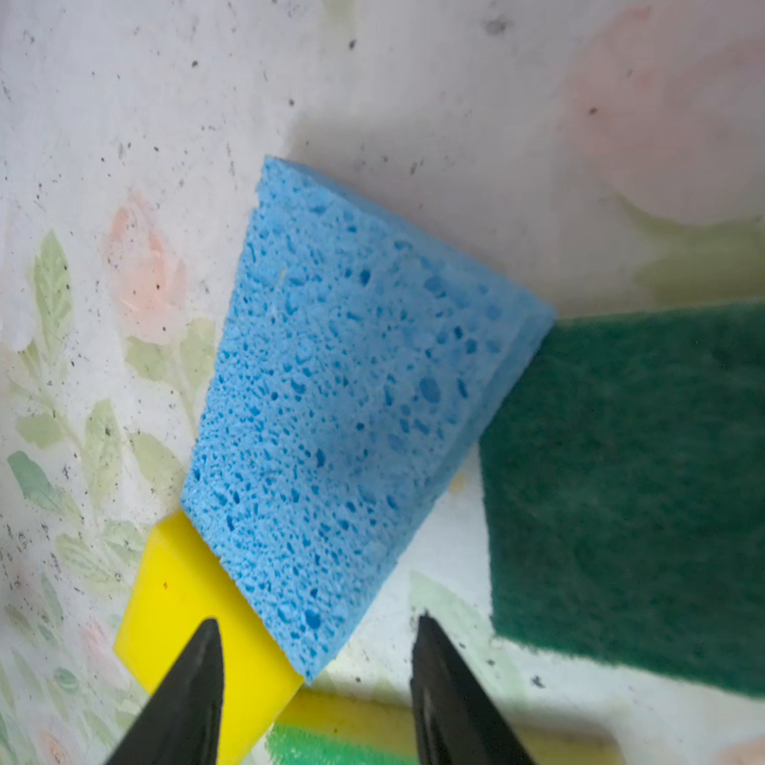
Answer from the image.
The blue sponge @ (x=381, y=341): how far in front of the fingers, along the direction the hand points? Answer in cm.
Around 3 cm to go.
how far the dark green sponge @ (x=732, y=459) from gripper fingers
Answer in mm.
83 mm from the fingertips.
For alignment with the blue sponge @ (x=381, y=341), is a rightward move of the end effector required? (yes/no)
yes
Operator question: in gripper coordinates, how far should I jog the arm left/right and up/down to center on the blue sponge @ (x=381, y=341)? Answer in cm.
It's 1 cm to the right and 5 cm up.
